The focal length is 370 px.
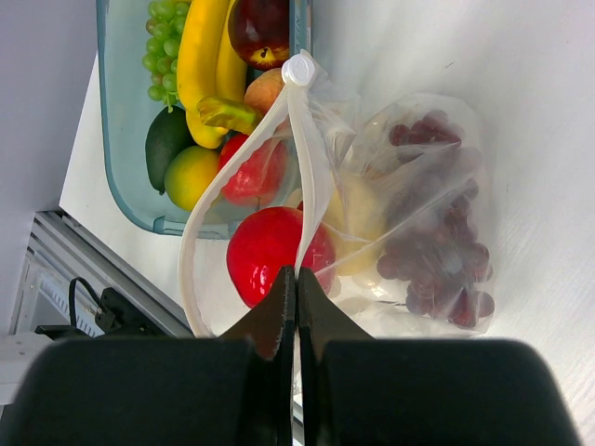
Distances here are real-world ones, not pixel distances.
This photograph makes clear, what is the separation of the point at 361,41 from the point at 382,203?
174 millimetres

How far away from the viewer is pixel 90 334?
58.9 cm

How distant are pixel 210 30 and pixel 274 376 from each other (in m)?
0.396

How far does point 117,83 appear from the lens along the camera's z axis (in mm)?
416

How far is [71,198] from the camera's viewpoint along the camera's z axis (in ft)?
1.892

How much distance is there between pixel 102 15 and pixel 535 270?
51.1 centimetres

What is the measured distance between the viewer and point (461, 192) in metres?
0.308

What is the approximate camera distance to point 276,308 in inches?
3.85

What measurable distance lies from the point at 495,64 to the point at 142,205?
0.382 m

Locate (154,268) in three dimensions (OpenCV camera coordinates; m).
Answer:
(-0.207, 0.058, 0.513)

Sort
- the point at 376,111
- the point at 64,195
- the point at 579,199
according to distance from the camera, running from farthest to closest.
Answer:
the point at 64,195 > the point at 376,111 > the point at 579,199

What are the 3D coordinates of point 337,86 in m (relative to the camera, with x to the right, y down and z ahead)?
(0.037, -0.143, 0.372)

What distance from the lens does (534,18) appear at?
0.972ft

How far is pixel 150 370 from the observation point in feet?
0.107

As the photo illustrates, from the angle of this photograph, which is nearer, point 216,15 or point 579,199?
point 579,199

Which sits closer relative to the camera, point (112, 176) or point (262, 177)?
point (262, 177)

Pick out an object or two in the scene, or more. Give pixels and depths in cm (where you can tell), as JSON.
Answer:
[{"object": "zip-top bag", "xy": [418, 120], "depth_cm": 32.9}, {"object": "zipper", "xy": [307, 157]}, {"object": "red fruit", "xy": [265, 247], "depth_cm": 22.9}, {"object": "small white knob", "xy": [299, 70], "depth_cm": 18.2}, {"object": "white table", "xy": [521, 57], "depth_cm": 30.2}]

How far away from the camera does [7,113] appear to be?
0.516 meters
